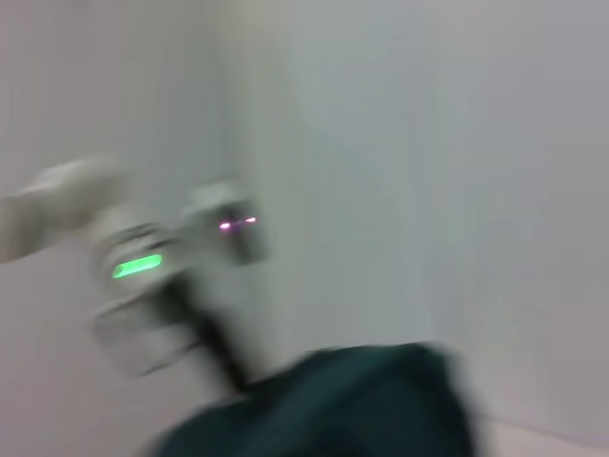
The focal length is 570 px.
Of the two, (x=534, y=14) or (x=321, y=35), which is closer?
(x=534, y=14)

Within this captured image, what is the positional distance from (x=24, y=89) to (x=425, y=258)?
1.092 meters

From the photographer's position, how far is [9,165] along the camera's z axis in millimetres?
1389

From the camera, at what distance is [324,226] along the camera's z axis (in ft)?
3.728

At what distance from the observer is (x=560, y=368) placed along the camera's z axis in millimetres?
628

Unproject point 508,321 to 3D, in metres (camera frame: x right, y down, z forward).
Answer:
(0.236, 0.109, 0.693)

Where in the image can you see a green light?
(138,268)

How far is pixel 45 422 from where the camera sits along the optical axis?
137.5 cm

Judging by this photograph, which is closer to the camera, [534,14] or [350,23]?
[534,14]

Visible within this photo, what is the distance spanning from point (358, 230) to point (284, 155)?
1.168ft

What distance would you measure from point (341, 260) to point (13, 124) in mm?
883

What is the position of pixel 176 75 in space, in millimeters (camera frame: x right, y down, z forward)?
(-343, -396, 1481)

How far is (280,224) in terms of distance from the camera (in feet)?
4.454

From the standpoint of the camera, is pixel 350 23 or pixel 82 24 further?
pixel 82 24

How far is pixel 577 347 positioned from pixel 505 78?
0.992ft

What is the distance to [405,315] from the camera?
898 millimetres

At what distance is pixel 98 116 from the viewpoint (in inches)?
56.63

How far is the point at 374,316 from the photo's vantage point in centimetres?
99.4
